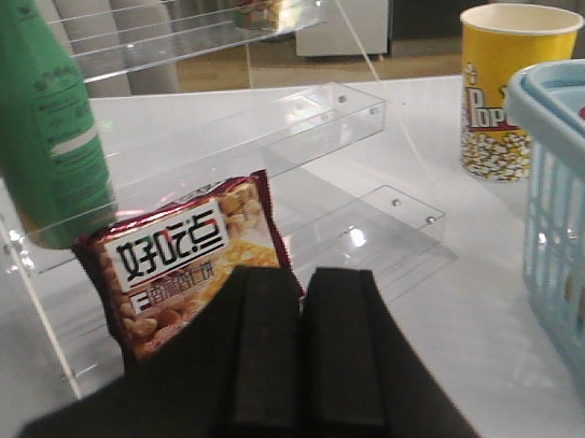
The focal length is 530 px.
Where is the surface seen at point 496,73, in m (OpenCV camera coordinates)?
(0.211, -0.151, 0.539)

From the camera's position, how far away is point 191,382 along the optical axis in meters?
0.075

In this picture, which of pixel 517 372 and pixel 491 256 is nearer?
pixel 517 372

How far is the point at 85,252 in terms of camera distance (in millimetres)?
335

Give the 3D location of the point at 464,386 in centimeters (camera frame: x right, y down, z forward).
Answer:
(12.2, 11.8, 38.1)

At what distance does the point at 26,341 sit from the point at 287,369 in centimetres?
42.6

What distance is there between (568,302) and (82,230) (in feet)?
1.114

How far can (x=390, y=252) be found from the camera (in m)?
0.513

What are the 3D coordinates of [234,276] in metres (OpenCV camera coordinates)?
(-0.012, 0.012, 0.109)

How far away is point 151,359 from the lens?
0.262ft

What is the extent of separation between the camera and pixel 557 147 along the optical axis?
30.3 centimetres

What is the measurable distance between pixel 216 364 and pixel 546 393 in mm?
360

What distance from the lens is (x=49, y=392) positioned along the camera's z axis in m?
0.398

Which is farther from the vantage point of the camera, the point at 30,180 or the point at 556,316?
the point at 556,316

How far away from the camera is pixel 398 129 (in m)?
0.748

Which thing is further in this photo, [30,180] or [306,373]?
[30,180]

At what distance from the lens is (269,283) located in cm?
10.8

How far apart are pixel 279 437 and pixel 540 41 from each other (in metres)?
0.530

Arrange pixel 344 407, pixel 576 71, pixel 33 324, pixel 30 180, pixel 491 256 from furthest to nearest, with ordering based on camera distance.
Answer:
pixel 491 256
pixel 33 324
pixel 576 71
pixel 30 180
pixel 344 407

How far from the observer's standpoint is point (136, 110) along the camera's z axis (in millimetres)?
858

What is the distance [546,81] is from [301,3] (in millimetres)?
226

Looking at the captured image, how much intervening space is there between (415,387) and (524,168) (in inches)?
22.84

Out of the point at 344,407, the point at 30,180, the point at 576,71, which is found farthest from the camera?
the point at 576,71
